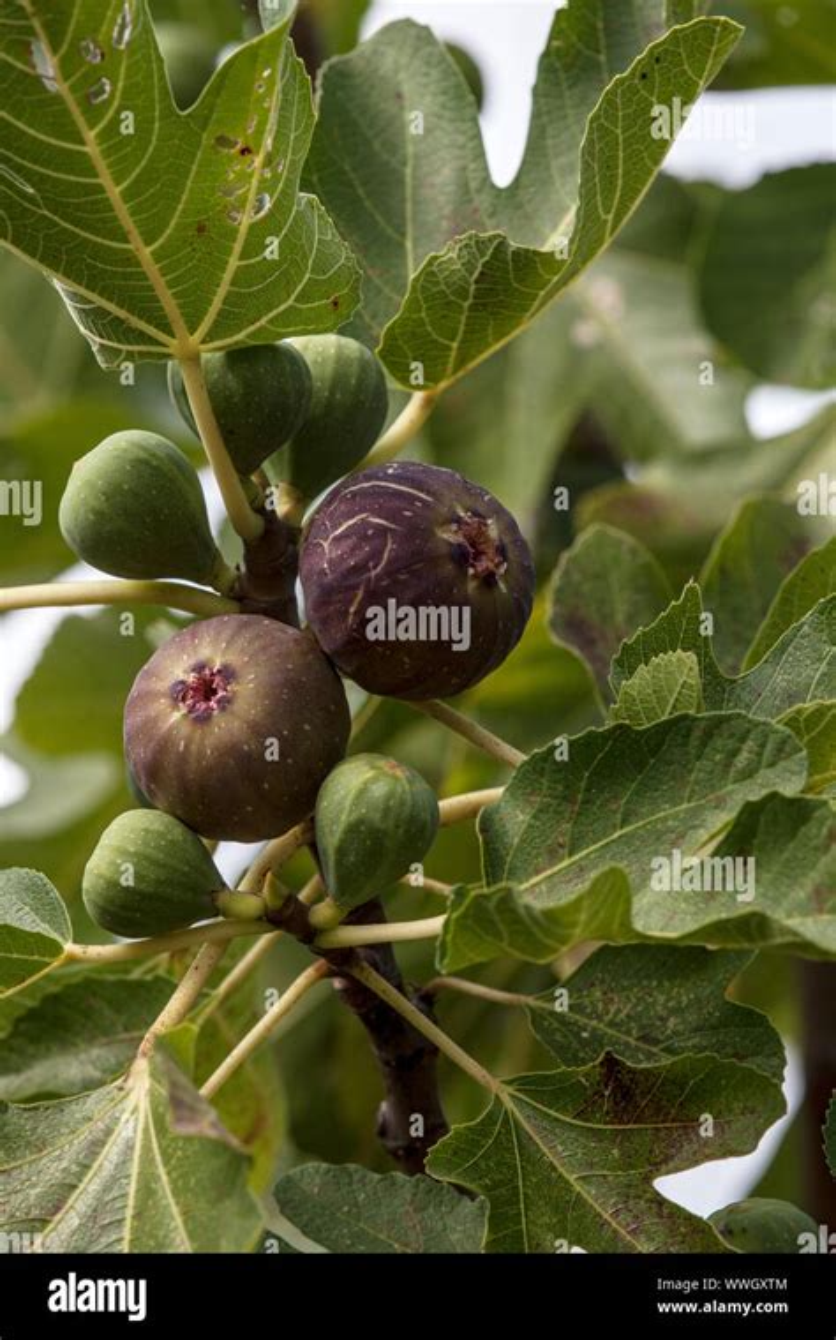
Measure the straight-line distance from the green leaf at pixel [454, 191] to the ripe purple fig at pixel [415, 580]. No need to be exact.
17 cm
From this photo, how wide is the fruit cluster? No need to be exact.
9 cm
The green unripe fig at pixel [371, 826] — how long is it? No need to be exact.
4 cm
